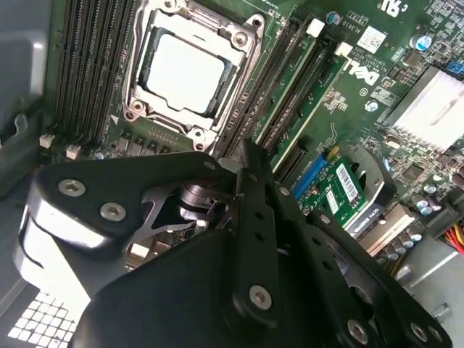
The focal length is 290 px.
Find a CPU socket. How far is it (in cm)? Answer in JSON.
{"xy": [193, 58], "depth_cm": 18.0}
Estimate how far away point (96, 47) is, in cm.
18.6
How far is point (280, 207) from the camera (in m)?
0.117
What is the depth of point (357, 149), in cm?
18.2
